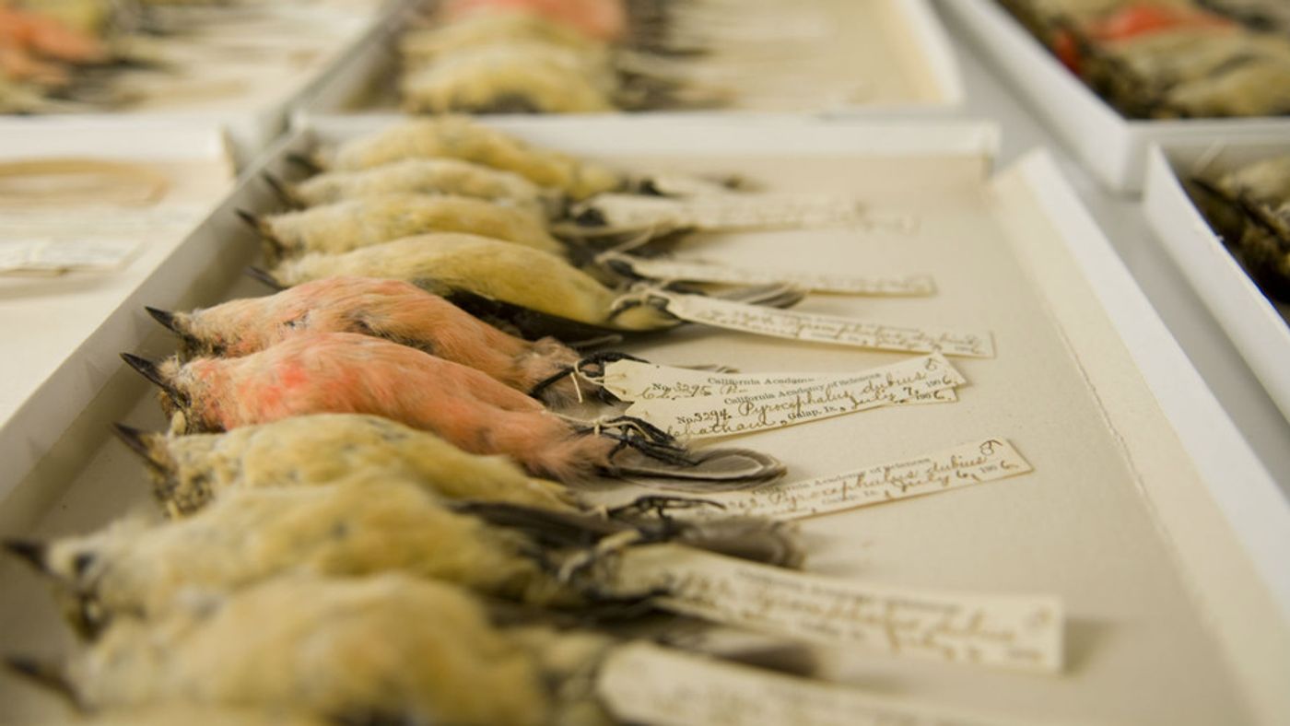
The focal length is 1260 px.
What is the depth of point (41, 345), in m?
0.250
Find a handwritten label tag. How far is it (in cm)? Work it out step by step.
Pixel: (847, 610)
Edge pixels: (615, 571), (1060, 645)
Span in the image = √((1060 − 615)² + (645 − 571)²) = 451 px
Actual span ≈ 6.7 cm
Distance from the camera = focal length × actual span / span in the image = 1260 × 6.7 / 451 = 18.7 cm
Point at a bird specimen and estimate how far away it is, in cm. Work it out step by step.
Pixel: (428, 410)
Edge pixels: (129, 358), (779, 472)
Span in the image = √((779 − 129)² + (472 − 358)²) = 660 px
Actual span ≈ 11.4 cm
Distance from the camera = focal length × actual span / span in the image = 1260 × 11.4 / 660 = 21.8 cm
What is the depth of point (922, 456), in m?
0.222
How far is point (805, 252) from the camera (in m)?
0.295
